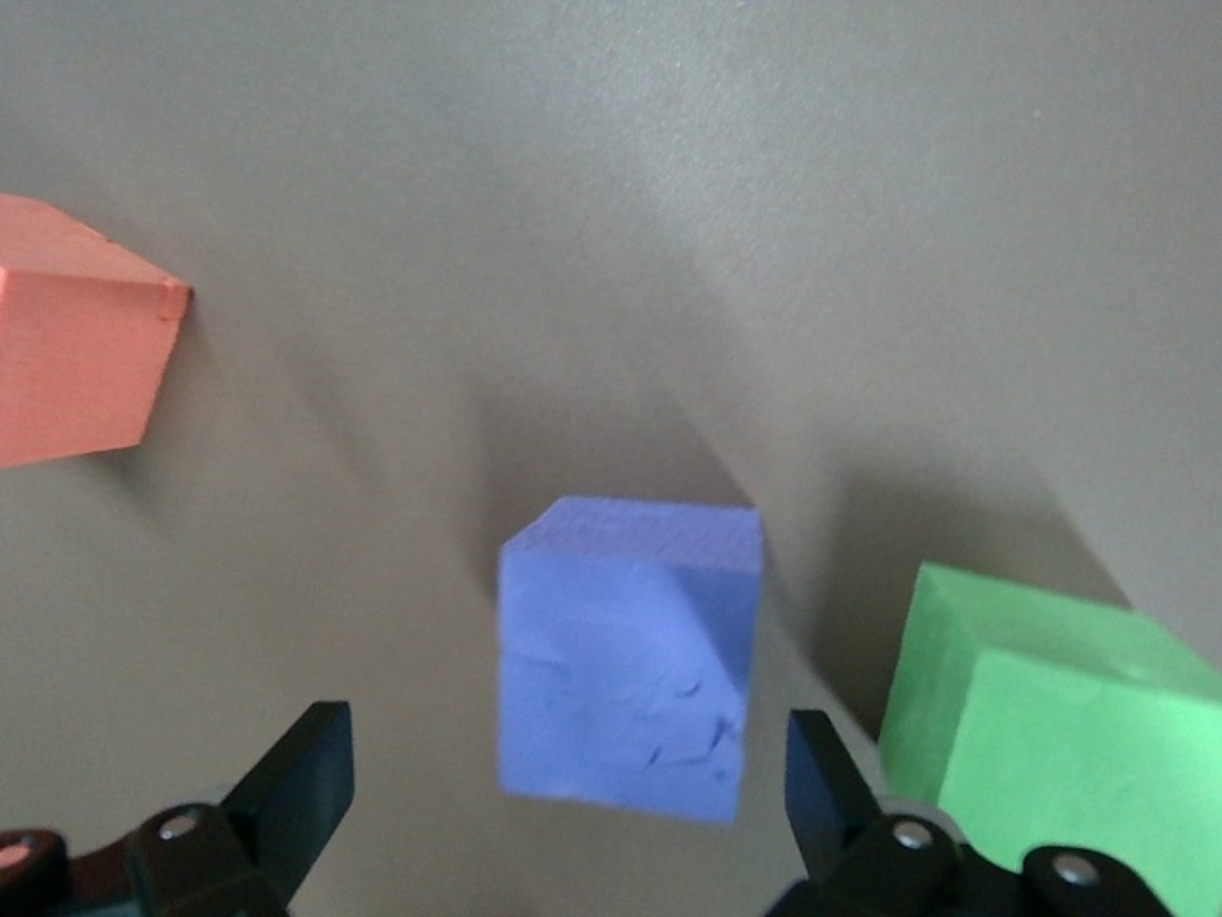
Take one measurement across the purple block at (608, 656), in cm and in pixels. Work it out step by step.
Real size ≈ 5.9 cm
Edges: (500, 647), (751, 668)
Apparent size = √((751 − 500)² + (668 − 647)²) = 252 px
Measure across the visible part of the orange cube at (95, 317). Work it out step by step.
Real size ≈ 6.9 cm
Edges: (95, 232), (95, 451)
Apparent size = 451 − 232 = 219 px
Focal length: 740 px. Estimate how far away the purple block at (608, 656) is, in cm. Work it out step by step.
Distance = focal length × real size / apparent size = 740 × 5.9 / 252 = 17.3 cm
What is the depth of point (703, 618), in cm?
16.6
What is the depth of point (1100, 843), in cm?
15.9
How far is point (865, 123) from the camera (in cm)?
19.4
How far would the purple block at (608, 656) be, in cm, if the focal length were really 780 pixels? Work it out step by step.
Distance = focal length × real size / apparent size = 780 × 5.9 / 252 = 18.3 cm
